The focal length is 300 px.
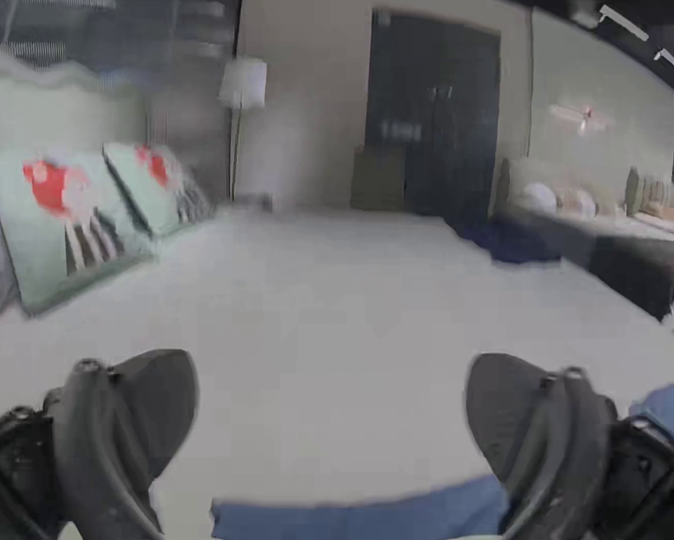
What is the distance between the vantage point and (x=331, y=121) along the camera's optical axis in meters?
2.659

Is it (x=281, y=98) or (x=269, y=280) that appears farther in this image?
(x=281, y=98)

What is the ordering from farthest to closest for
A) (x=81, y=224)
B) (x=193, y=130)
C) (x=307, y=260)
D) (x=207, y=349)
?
(x=193, y=130), (x=307, y=260), (x=81, y=224), (x=207, y=349)

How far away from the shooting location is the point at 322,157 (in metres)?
2.797

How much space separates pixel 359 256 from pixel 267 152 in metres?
2.309

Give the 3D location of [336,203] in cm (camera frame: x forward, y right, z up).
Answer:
(298.5, -0.4, 68.4)

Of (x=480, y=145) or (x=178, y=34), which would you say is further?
(x=480, y=145)

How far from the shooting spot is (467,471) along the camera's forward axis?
275mm

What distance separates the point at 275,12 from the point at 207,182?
6.355ft

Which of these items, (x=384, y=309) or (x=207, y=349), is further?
(x=384, y=309)

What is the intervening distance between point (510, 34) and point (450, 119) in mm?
1346

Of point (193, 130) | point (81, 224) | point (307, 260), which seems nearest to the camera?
point (81, 224)

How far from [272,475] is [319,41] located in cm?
320.7

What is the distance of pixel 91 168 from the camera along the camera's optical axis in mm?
625

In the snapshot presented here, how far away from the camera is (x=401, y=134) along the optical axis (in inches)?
106.99

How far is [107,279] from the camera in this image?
58.3 centimetres

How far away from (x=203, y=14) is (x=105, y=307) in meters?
2.413

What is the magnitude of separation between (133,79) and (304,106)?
1796 millimetres

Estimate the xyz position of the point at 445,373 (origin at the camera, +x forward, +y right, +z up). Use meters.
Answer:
(0.437, 0.169, -0.168)

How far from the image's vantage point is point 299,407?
369 millimetres

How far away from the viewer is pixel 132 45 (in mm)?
989

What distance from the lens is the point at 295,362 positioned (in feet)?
1.475

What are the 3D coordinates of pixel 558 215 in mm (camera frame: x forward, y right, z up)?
(2066, 1910, 394)
